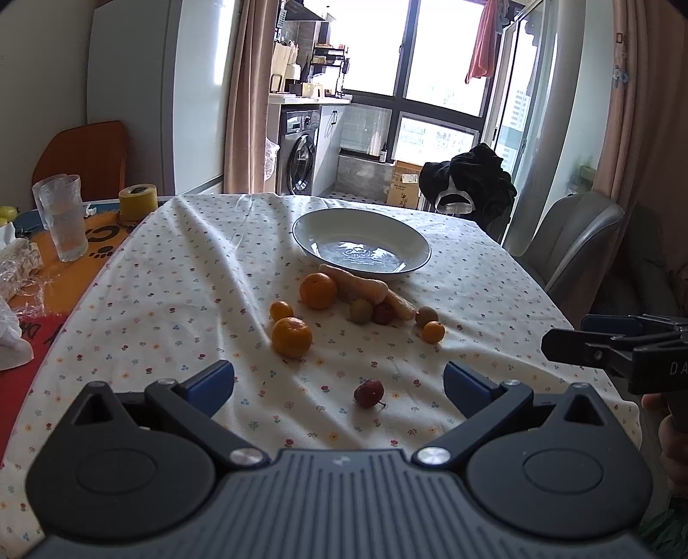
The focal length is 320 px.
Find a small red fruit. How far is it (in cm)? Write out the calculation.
Location: (369, 394)
Opposite edges: (353, 394), (384, 394)
Size in pixels = 384 − 353 = 31 px
True size ≈ 2.7 cm
Distance from the camera = focal length × true size / size in pixels = 320 × 2.7 / 31 = 27.9 cm
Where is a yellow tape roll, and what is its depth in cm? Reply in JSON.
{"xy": [138, 200], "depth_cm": 50.1}
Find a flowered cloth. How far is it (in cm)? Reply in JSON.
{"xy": [194, 275], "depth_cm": 39.5}
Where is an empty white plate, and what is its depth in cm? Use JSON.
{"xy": [361, 241], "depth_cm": 52.6}
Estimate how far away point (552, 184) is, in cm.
117.9
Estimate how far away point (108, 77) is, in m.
0.78
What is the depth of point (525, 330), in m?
0.40
